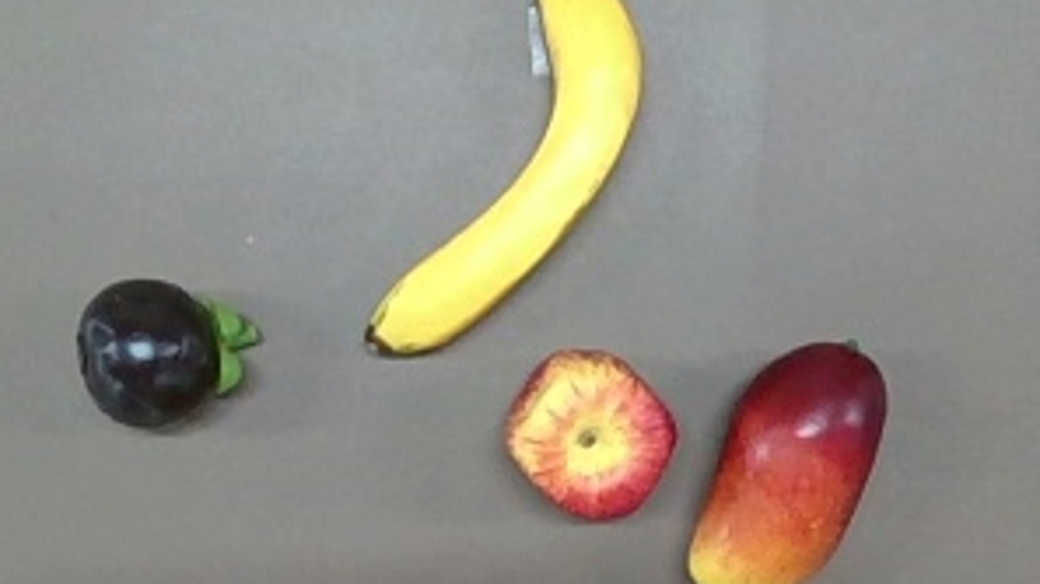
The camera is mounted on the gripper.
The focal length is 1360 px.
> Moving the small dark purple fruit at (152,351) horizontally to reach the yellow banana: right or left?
right
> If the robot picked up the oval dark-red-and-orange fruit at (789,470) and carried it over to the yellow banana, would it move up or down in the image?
up
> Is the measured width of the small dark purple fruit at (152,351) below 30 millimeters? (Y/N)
N
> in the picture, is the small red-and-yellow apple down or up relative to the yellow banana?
down
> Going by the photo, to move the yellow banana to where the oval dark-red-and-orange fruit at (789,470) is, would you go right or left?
right
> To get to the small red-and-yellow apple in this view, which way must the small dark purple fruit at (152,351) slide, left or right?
right
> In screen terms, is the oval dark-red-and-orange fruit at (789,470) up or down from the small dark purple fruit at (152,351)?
down
